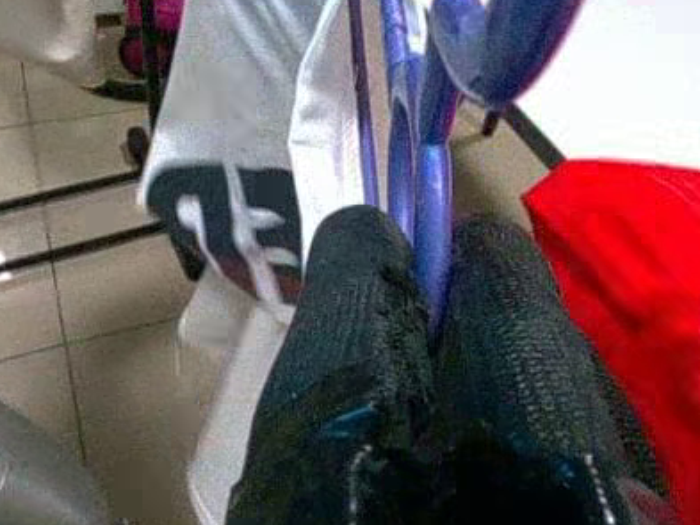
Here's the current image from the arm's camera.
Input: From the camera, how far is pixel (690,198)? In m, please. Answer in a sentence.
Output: The camera is separated from pixel (690,198) by 0.379 meters.
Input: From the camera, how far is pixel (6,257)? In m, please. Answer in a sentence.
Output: The camera is separated from pixel (6,257) by 1.223 meters.
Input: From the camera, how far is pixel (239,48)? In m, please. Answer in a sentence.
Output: The camera is separated from pixel (239,48) by 0.301 meters.
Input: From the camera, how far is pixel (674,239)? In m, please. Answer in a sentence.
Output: The camera is separated from pixel (674,239) by 0.359 meters.
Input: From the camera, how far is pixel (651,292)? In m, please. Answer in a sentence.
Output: The camera is separated from pixel (651,292) by 0.350 meters.
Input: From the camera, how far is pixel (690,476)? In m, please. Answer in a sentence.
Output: The camera is separated from pixel (690,476) by 0.365 meters.
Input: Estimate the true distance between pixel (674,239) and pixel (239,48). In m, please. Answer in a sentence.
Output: The segment joining pixel (674,239) and pixel (239,48) has a length of 0.231 meters.
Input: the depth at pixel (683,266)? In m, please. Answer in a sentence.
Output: The estimated depth of pixel (683,266) from the camera is 0.348 meters.
